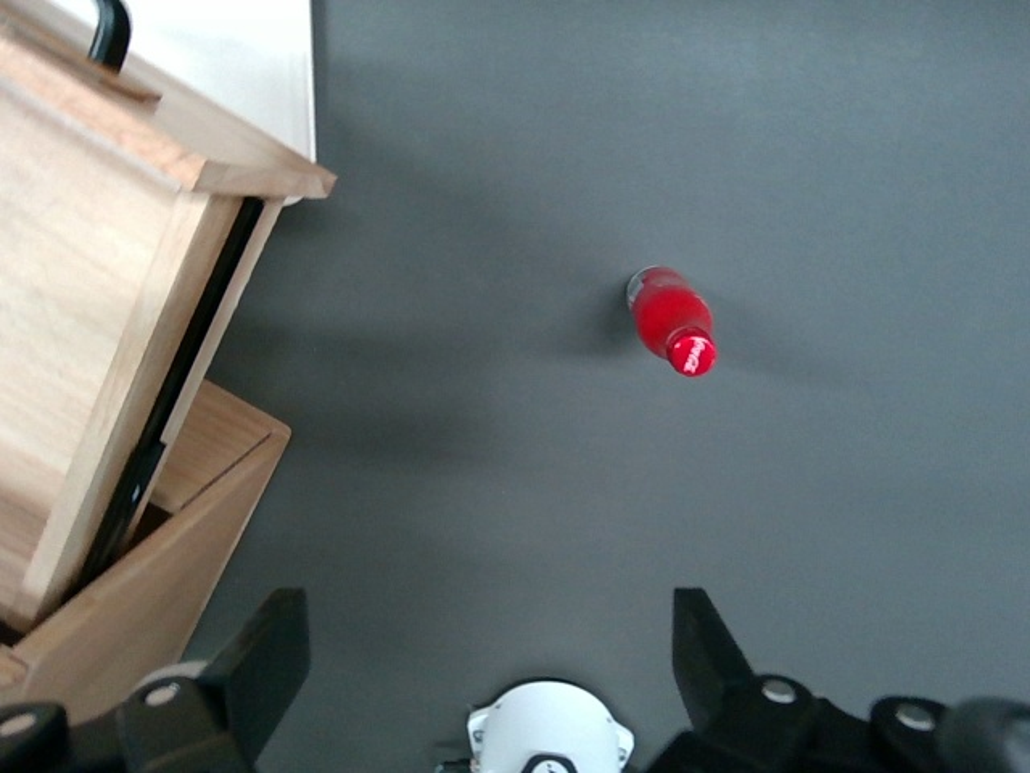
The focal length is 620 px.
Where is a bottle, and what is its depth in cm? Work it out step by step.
Position in the image: (670, 313)
Opposite edges: (646, 345), (698, 298)
Apparent size = sqrt((698 - 646)^2 + (345 - 298)^2) = 70 px
Actual size ≈ 4.8 cm
Depth = focal length * actual size / apparent size = 620 * 4.8 / 70 = 42.5 cm
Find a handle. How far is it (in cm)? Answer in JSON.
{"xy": [108, 47], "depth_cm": 26.8}
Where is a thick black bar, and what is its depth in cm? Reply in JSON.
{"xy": [145, 458], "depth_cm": 35.5}
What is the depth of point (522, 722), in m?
0.66
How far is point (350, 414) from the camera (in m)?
0.61
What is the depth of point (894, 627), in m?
0.65
